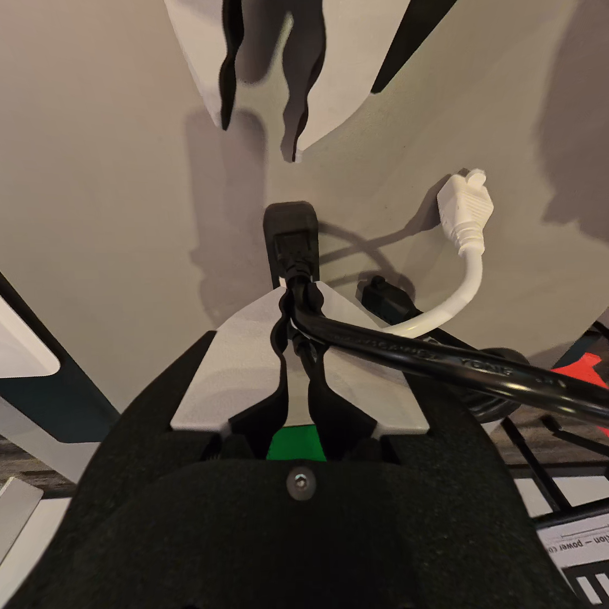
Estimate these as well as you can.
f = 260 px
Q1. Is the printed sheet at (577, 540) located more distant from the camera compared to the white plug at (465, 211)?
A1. yes

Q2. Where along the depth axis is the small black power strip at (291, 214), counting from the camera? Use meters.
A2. 0.176 m

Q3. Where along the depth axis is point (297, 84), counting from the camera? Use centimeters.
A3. 15.0 cm

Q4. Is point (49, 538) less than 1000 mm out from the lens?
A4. no

